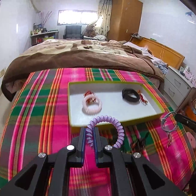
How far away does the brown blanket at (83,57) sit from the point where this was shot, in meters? 0.715m
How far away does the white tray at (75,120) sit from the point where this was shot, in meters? 0.206m
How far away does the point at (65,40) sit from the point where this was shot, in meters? 1.458m
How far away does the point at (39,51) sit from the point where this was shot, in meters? 0.653m
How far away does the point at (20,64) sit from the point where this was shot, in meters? 0.502m
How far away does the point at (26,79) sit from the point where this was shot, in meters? 0.573m
